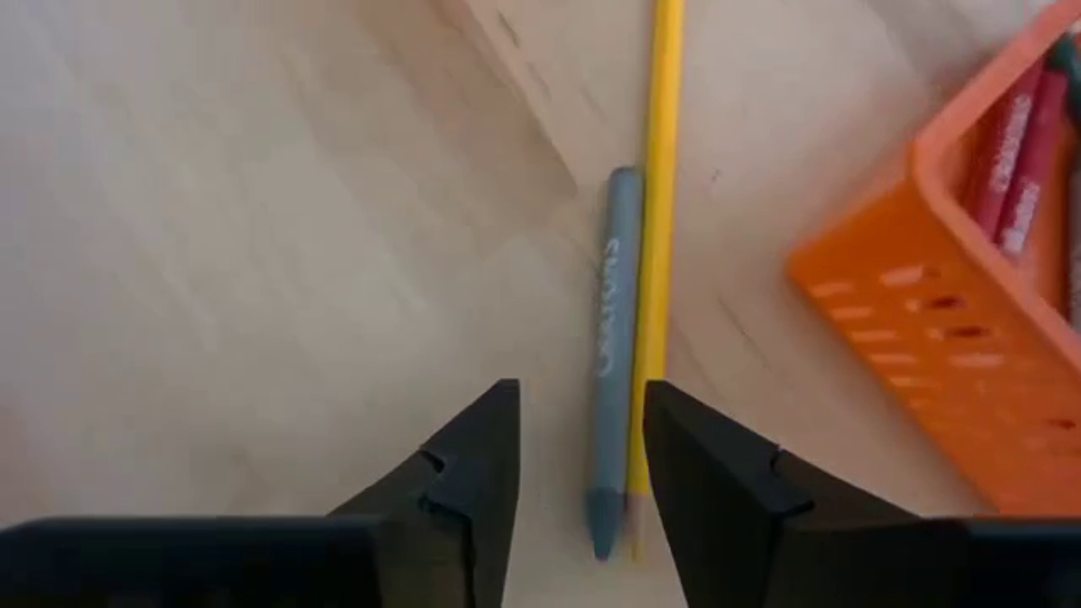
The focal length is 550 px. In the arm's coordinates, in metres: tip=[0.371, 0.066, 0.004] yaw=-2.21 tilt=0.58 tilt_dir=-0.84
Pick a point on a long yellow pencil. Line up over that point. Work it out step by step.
Long yellow pencil: at (654, 281)
Spot straight below the gripper: (574, 405)
Error right in the image ~ 0.019 m
Error up in the image ~ 0.029 m
Image right, in the arm's axes = (cos(yaw), sin(yaw)) = (cos(-2.21), sin(-2.21)) = (-0.597, -0.803)
Image up, in the arm's axes = (-sin(yaw), cos(yaw)) = (0.803, -0.597)
Move = error right * image right + error up * image up = 0.019 * (-0.597, -0.803) + 0.029 * (0.803, -0.597) = (0.012, -0.033) m
New position = tip + move = (0.371, 0.066) + (0.012, -0.033) = (0.383, 0.033) m
Distance to move = sqrt(0.012**2 + (-0.033)**2) = 0.035 m
Lined up before the move (within 0.02 m)? 0.035 >= 0.02, so no
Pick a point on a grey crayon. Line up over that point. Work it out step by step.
Grey crayon: at (605, 497)
Spot straight below the gripper: (574, 405)
Error right in the image ~ 0.006 m
Error up in the image ~ -0.019 m
Image right, in the arm's axes = (cos(yaw), sin(yaw)) = (cos(-2.21), sin(-2.21)) = (-0.597, -0.803)
Image up, in the arm's axes = (-sin(yaw), cos(yaw)) = (0.803, -0.597)
Move = error right * image right + error up * image up = 0.006 * (-0.597, -0.803) + (-0.019) * (0.803, -0.597) = (-0.019, 0.007) m
New position = tip + move = (0.371, 0.066) + (-0.019, 0.007) = (0.352, 0.073) m
Distance to move = sqrt((-0.019)**2 + 0.007**2) = 0.02025 m
Lined up before the move (within 0.02 m)? 0.02025 >= 0.02, so no
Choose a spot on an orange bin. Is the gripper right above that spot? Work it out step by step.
Orange bin: at (966, 343)
Spot straight below the gripper: (574, 405)
Error right in the image ~ 0.066 m
Error up in the image ~ 0.010 m
Image right, in the arm's axes = (cos(yaw), sin(yaw)) = (cos(-2.21), sin(-2.21)) = (-0.597, -0.803)
Image up, in the arm's axes = (-sin(yaw), cos(yaw)) = (0.803, -0.597)
Move = error right * image right + error up * image up = 0.066 * (-0.597, -0.803) + 0.010 * (0.803, -0.597) = (-0.031, -0.059) m
New position = tip + move = (0.371, 0.066) + (-0.031, -0.059) = (0.340, 0.007) m
Distance to move = sqrt((-0.031)**2 + (-0.059)**2) = 0.067 m
Lined up (within 0.02 m)? 0.067 >= 0.02, so no
